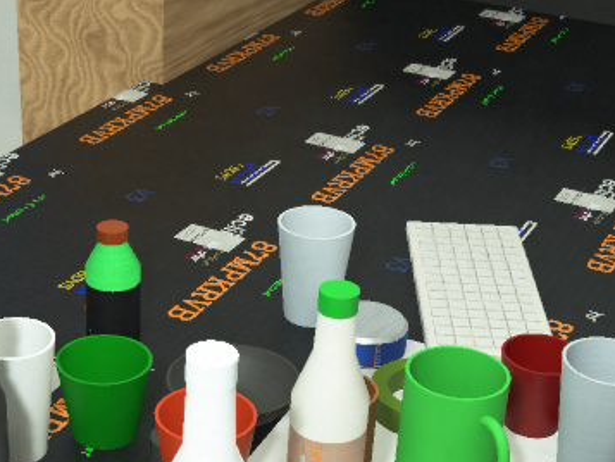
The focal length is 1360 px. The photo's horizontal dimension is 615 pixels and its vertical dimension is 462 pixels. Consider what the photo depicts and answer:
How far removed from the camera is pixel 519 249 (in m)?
1.57

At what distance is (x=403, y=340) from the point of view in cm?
134.9

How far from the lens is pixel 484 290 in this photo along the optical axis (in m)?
1.47

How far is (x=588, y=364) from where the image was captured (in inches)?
47.25

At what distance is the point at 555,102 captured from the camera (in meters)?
2.06

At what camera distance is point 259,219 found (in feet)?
5.38

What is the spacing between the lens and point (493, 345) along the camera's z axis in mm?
1372

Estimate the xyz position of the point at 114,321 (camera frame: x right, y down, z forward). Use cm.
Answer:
(-18.6, 8.7, 129.8)

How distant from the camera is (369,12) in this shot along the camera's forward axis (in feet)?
7.96
